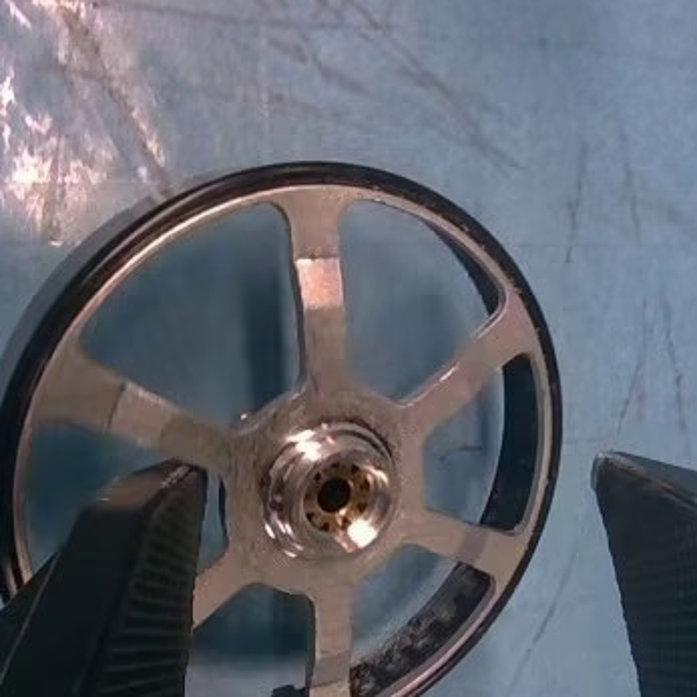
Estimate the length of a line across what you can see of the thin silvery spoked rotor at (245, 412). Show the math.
Real size ≈ 9.4 cm
Edges: (70, 259), (487, 624)
Apparent size = √((487 - 70)² + (624 - 259)²) = 554 px
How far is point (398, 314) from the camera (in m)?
0.139
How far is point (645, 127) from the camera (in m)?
0.159
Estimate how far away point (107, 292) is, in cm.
10.3
